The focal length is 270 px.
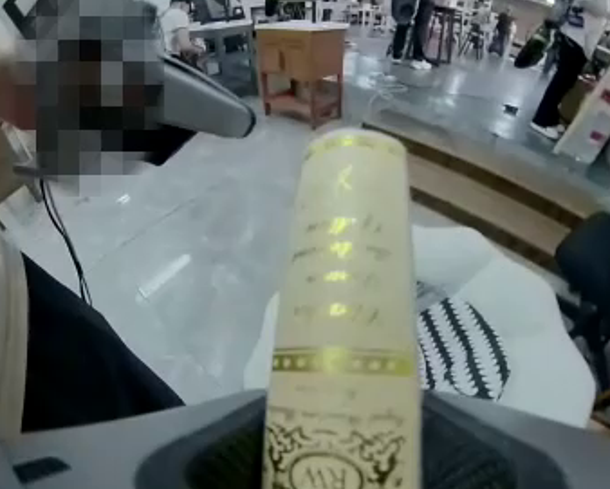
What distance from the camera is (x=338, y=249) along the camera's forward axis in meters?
0.094

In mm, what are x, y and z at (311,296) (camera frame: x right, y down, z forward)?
(2, 18, 91)

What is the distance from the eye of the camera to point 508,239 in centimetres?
115.3

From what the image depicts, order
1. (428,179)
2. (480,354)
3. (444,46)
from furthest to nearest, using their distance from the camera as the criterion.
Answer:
1. (444,46)
2. (428,179)
3. (480,354)

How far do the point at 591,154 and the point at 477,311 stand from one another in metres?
1.790

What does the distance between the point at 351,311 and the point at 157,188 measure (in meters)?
1.934

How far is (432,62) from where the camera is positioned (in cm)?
278.7

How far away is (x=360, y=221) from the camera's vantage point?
0.320 ft

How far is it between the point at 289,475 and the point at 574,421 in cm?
66.0

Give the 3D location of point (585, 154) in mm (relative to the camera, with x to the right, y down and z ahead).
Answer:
(1875, -664, 1229)

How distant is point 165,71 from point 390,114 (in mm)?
2019

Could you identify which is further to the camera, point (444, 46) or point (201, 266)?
point (444, 46)

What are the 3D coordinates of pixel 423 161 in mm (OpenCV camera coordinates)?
(734, -538, 1585)

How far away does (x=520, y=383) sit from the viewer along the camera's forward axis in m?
0.439

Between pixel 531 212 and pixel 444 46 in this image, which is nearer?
pixel 531 212

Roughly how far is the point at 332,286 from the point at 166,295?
1244mm

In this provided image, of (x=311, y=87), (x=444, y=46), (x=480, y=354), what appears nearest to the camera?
(x=480, y=354)

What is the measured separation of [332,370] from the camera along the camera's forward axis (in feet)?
0.248

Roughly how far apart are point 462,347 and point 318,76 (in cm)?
209.2

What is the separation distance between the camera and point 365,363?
76 millimetres

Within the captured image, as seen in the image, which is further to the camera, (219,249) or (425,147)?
(425,147)

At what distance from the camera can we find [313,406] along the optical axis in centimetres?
7.2

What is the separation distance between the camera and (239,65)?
9.003 feet
